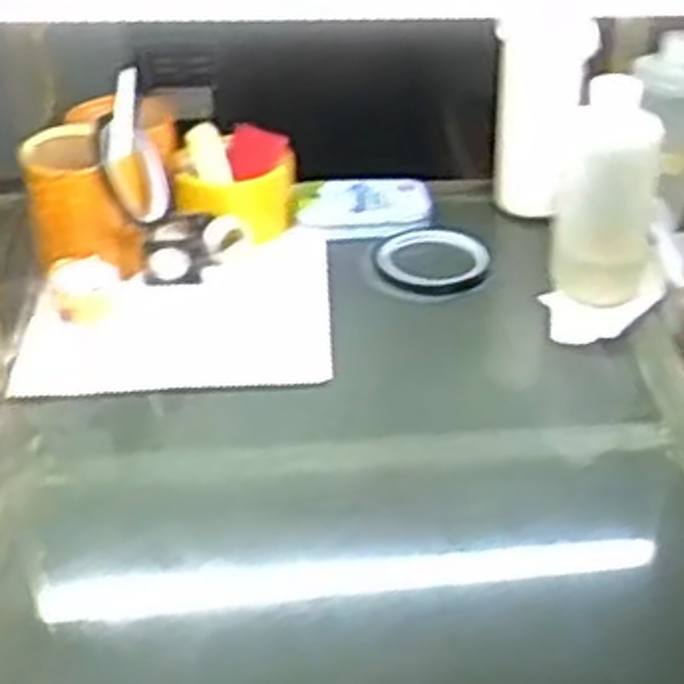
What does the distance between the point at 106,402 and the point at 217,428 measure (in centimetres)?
7.6

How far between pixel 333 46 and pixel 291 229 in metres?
1.101

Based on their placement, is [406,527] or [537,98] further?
[537,98]

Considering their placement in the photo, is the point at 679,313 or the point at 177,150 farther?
the point at 177,150

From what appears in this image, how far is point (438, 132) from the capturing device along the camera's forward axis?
192.3cm

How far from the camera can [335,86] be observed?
2.080 metres

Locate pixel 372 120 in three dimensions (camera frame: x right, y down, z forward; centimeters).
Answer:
(5.1, -37.2, 204.2)

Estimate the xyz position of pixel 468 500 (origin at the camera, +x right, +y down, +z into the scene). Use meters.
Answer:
(0.082, 0.102, 0.800)

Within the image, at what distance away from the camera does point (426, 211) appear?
3.381ft

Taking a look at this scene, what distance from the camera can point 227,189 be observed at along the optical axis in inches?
39.58

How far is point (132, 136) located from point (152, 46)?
3.630 ft

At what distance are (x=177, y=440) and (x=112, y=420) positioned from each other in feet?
0.150

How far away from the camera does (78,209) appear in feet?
3.052

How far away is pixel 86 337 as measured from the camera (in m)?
0.915

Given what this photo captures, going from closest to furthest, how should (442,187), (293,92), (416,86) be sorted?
(442,187) < (416,86) < (293,92)

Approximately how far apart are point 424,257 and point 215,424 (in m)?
0.238

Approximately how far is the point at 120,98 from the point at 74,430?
0.262 meters

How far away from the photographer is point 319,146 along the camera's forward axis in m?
2.174

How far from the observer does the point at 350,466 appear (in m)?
0.815

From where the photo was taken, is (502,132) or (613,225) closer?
(613,225)

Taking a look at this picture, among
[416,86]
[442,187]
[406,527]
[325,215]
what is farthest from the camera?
[416,86]

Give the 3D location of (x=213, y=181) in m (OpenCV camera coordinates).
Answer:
(-0.108, -0.135, 1.041)

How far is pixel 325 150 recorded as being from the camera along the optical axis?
7.111 feet
